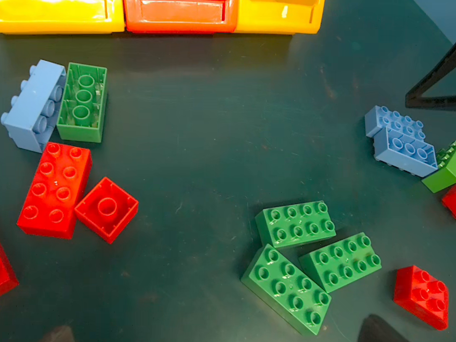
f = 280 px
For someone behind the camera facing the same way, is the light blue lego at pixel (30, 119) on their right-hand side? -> no
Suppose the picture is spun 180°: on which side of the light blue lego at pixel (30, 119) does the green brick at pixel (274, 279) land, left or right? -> left
